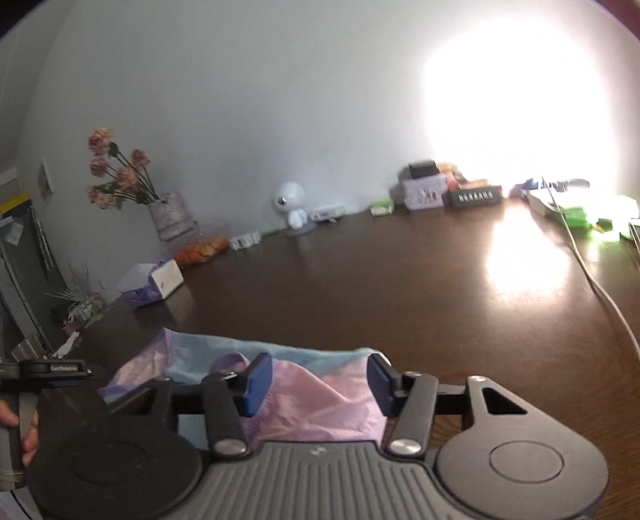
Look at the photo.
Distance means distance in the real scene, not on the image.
Operator: How far are the spot at (98, 113) and the spot at (509, 119) from each other? A rough figure will do.
Robot: About 160 cm, straight-line.
Operator: How far are the spot at (373, 72) and the spot at (162, 271) from each other? A rough figure will do.
Robot: Best guess: 68 cm.
Operator: The spot at (162, 271) is less than 30 cm from camera, true? Return a boolean.
Robot: false
Operator: From the camera, how far is the spot at (509, 119)? A rough figure will do.
Robot: I'd say 47 cm.
Operator: Please estimate how far the spot at (92, 375) lies from the spot at (310, 226). A rough figure will do.
Robot: Close to 59 cm.
Operator: Identify the one closer to the camera: the spot at (307, 54) or the spot at (98, 113).
Robot: The closer one is the spot at (307, 54).
